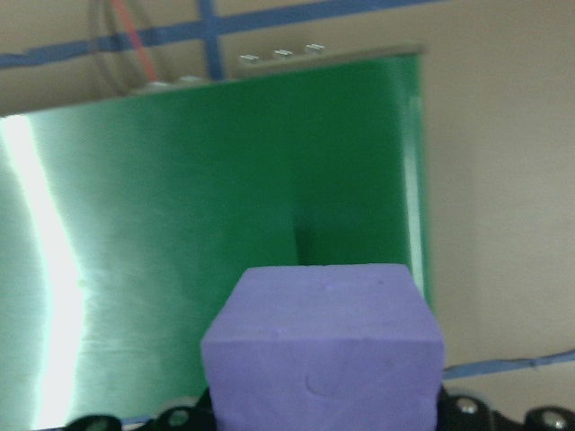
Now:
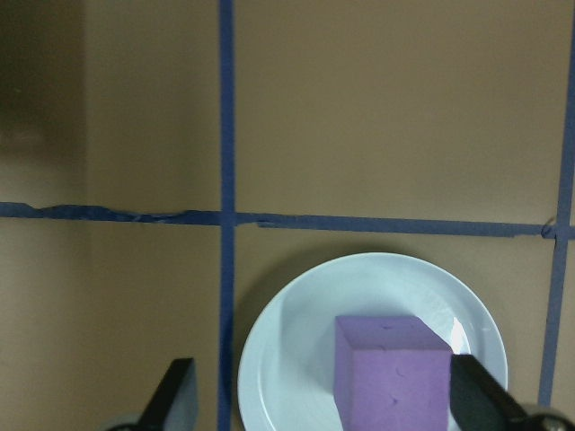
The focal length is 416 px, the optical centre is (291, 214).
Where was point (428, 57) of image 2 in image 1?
out of view
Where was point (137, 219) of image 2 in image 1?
[535, 363]
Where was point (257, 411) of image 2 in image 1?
out of view
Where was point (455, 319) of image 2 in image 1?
out of view
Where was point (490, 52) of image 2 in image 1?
out of view
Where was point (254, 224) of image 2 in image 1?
out of view
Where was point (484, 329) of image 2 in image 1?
out of view
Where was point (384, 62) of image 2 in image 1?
out of view
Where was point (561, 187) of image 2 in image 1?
out of view
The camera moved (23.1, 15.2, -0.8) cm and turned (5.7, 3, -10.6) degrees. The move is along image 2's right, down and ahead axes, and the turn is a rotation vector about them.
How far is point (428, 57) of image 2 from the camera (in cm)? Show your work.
Match in image 1: out of view, so can't triangulate
Depth ≈ 27.7 cm
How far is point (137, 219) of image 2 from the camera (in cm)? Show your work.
Match in image 1: (535, 363)
Lens distortion: small
With the camera's turn undone = (535, 363) rotated by (-5.7, -3, 10.6) degrees = (482, 448)
Parallax in x = 482 − 137 = 345 px
Pixels from centre = 482 − 291 = 191 px
Depth = (focal length × move right − pixels from centre × move ahead) ÷ parallax = (416 × 23.1 − 191 × (-0.8)) ÷ 345 = (9609.6 − (-152.8)) ÷ 345 = 9762.4 ÷ 345 = 28.3 cm
